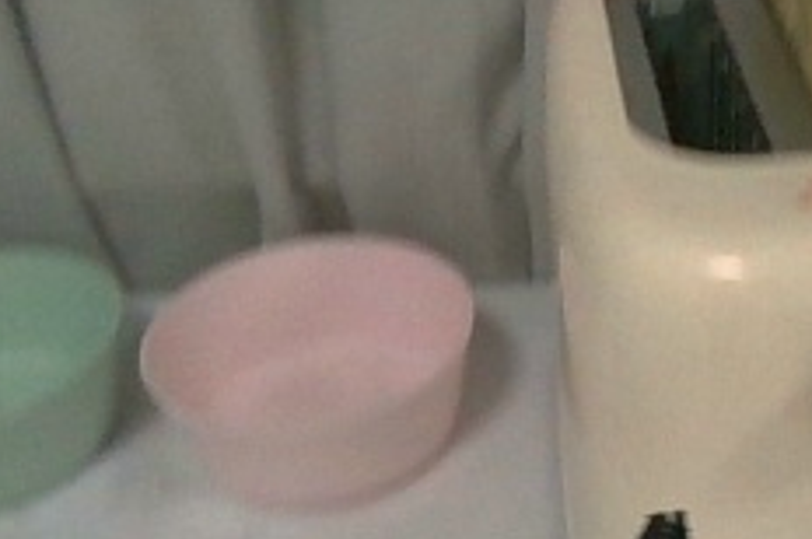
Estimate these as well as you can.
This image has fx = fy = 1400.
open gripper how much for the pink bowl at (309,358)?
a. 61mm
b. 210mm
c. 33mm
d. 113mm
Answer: d.
